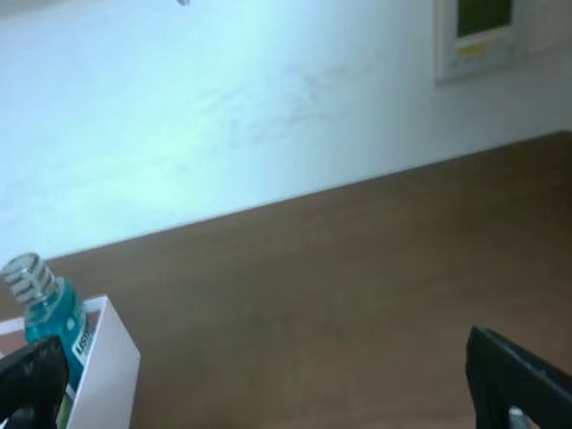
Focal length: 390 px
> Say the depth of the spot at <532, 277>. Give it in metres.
0.428
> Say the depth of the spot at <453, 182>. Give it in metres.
0.619
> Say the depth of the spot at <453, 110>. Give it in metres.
0.640
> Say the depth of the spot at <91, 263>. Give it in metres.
0.611
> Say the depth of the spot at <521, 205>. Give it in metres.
0.537
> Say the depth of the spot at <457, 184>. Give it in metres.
0.613
